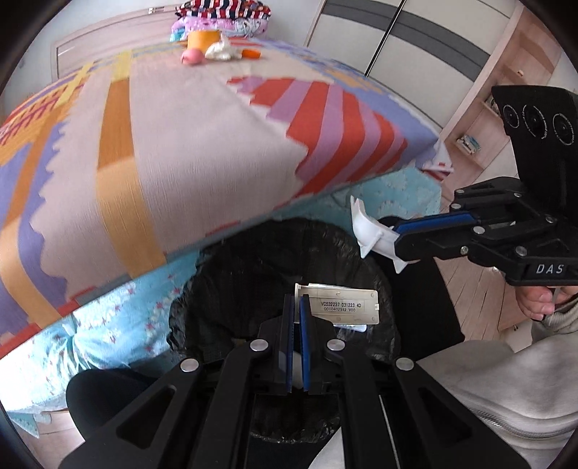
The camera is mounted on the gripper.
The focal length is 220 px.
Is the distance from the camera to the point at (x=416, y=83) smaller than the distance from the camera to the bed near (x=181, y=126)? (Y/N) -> N
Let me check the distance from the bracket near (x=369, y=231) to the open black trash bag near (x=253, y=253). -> about 144 millimeters
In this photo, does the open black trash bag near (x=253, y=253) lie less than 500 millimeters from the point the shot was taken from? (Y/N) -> Y
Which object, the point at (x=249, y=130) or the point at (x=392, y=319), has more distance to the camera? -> the point at (x=392, y=319)
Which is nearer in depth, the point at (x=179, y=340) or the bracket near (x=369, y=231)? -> the bracket near (x=369, y=231)
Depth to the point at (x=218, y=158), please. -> about 111 millimeters
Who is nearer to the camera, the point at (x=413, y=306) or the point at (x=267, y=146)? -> the point at (x=267, y=146)
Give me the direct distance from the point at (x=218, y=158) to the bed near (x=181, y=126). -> about 43 millimeters
